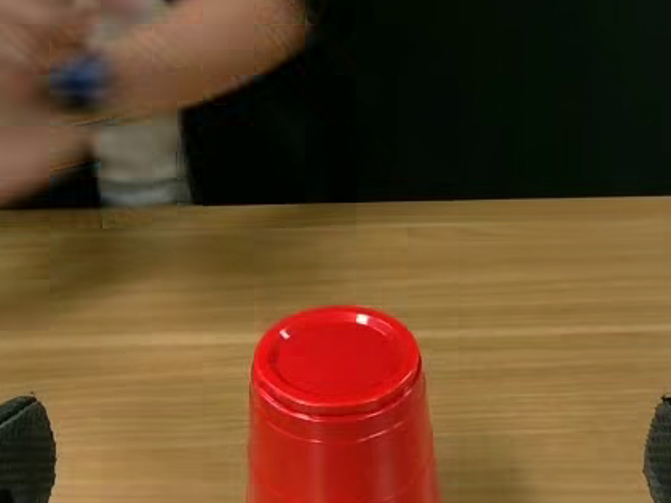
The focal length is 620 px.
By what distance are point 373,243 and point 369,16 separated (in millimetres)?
335

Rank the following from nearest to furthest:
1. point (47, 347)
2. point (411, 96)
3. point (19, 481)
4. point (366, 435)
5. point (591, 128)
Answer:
point (19, 481)
point (366, 435)
point (47, 347)
point (411, 96)
point (591, 128)

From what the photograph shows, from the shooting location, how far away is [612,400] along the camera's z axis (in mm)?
369

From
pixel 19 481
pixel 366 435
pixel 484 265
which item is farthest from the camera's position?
pixel 484 265

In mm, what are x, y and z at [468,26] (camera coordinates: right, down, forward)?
(171, -288, 770)

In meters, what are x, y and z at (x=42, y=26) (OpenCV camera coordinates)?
(-0.182, -0.140, 0.376)

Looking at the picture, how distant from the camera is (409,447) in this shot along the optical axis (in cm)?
22.6

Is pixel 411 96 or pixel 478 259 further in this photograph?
pixel 411 96

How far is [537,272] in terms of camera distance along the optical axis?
0.503m

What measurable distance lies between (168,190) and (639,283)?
48.0 cm

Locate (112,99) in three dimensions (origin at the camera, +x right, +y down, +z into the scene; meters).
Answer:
(-0.167, -0.114, 0.459)

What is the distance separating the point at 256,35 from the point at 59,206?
312 millimetres

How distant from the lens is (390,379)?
0.219m

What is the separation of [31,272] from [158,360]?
19.2cm

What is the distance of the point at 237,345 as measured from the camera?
1.420ft

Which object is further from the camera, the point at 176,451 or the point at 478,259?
the point at 478,259

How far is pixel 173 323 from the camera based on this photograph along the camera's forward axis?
0.460 m

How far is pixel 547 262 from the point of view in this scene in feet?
1.691

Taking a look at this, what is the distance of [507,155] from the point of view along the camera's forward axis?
2.822 feet

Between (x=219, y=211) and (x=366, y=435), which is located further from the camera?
(x=219, y=211)

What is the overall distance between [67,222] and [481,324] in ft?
1.379

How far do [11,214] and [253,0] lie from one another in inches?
13.49

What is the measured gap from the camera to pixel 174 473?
33.6 centimetres
